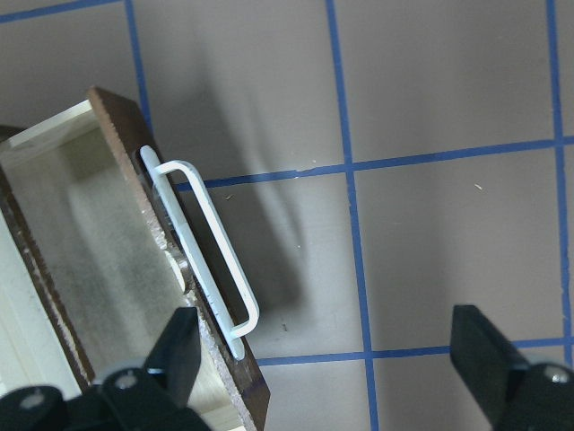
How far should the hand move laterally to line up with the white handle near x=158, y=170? It's 131 mm to the left.
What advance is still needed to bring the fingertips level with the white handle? 205 mm.
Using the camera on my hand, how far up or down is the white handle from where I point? The white handle is 34 mm up.
